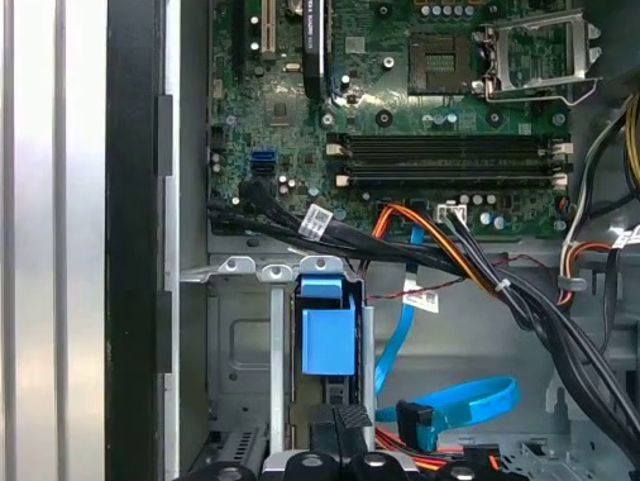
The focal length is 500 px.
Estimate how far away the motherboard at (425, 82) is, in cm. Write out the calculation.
Real span ≈ 23.4 cm
Edge pixels: (211, 82), (571, 82)
Span in pixels = 571 - 211 = 360 px
Depth = focal length × real span / span in pixels = 500 × 23.4 / 360 = 32.5 cm
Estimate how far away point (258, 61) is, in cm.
34.6
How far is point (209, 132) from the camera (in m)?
0.339
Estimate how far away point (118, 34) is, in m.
0.190
